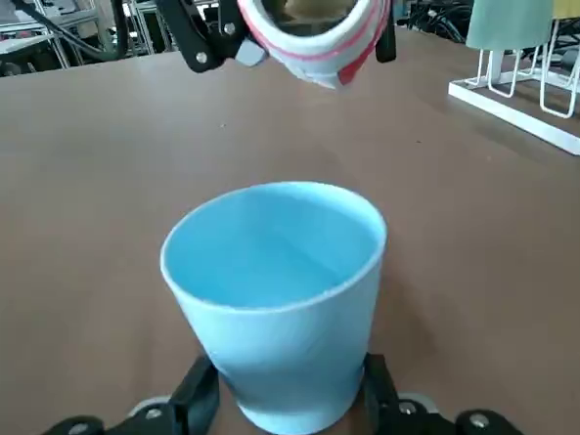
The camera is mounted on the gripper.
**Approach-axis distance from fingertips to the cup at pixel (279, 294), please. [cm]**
2.5

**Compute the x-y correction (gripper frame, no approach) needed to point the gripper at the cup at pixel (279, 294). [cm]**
left by 0.8, up by 2.4

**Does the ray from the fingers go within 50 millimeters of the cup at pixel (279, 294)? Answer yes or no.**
yes

